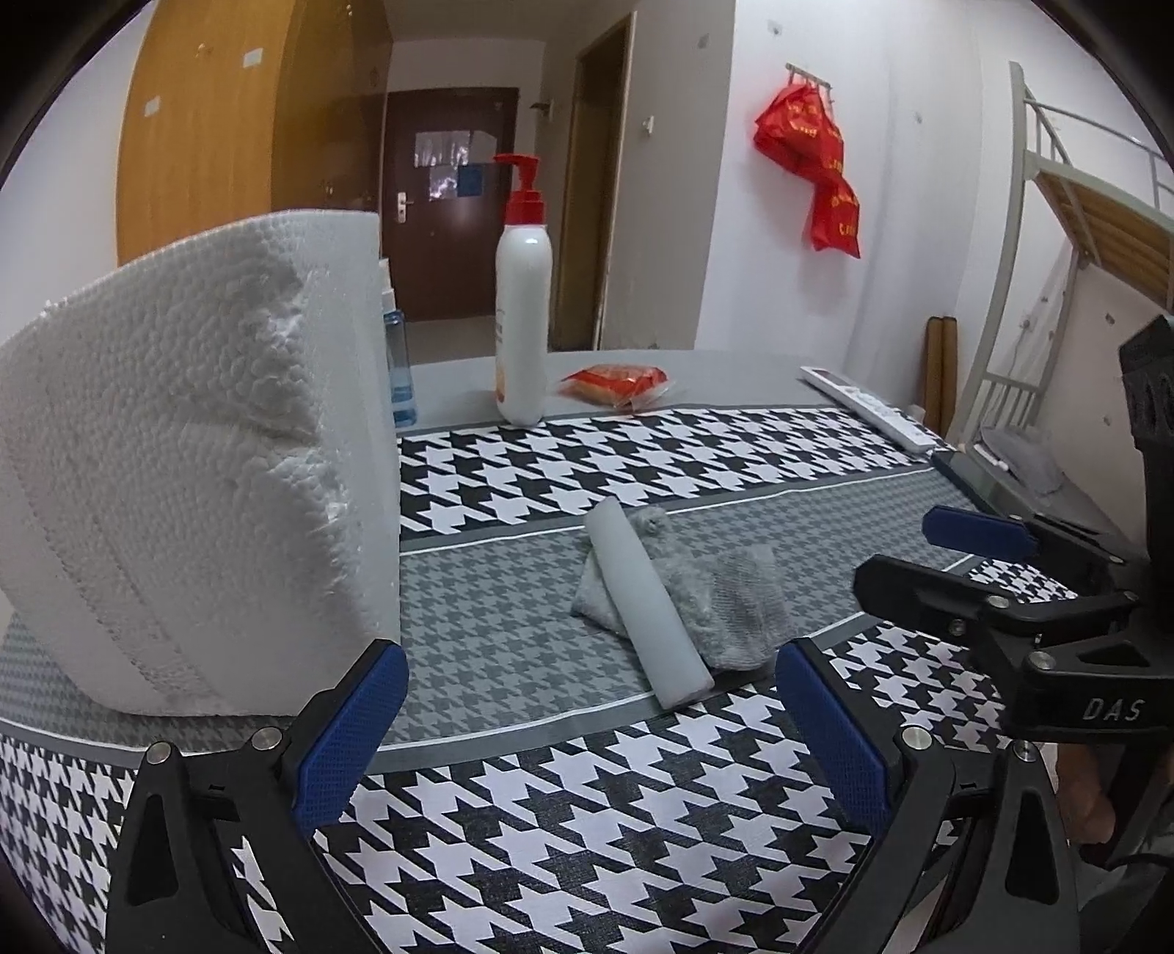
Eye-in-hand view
(1) Would turning the camera left swing it away from or toward the large white foam block located at (202, 472)?
Solution: toward
(2) If the pale foam tube were in the middle of the frame, which direction, right or left, would the camera turn to put the large white foam block located at (202, 472) there instead?
Solution: left
(3) After exchanging the positions of the large white foam block located at (202, 472) and the pale foam tube, would the camera see the pale foam tube as the more distant of the two?
Solution: no
(4) Assuming identical actual sizes, which would cover fewer pixels: the pale foam tube or the large white foam block located at (202, 472)?
Solution: the pale foam tube
(5) Ranked by vertical place in the image, with rank 1 nearest the top edge, which of the large white foam block located at (202, 472) or the pale foam tube has the lower-numbered rank?
Solution: the large white foam block
